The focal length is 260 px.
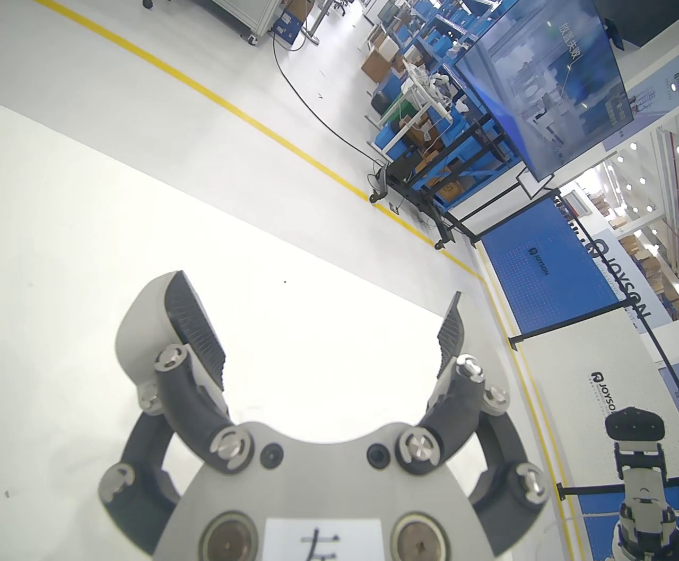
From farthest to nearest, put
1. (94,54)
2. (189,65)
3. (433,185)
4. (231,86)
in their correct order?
(433,185), (231,86), (189,65), (94,54)

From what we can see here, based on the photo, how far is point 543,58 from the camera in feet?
4.984

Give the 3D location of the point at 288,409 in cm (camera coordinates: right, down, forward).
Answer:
(-5.2, 15.9, 31.1)

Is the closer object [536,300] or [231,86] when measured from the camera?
[231,86]

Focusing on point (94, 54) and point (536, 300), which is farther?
point (536, 300)

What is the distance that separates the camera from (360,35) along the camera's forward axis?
5.770 m

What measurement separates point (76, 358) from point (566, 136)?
9.949ft

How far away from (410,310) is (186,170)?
1301mm

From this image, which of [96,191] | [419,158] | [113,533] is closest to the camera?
[113,533]

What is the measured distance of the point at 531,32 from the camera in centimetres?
141.1

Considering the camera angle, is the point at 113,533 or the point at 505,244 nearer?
the point at 113,533

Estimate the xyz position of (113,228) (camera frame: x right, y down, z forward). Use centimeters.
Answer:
(-24.0, -5.8, 27.0)

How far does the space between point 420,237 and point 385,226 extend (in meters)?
0.568

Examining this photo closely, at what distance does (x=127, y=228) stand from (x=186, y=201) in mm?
84

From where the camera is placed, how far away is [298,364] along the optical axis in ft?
1.130

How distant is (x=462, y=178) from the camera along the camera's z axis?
2.923 m

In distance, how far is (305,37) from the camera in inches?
132.47

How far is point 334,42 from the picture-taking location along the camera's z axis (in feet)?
13.572

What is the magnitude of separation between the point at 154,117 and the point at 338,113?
2.062 meters

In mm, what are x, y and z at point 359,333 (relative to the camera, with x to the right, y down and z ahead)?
(51, 91, 437)

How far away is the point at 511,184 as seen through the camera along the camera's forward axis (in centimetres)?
279.9

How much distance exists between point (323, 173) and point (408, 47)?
15.076 feet

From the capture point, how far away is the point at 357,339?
0.428 metres
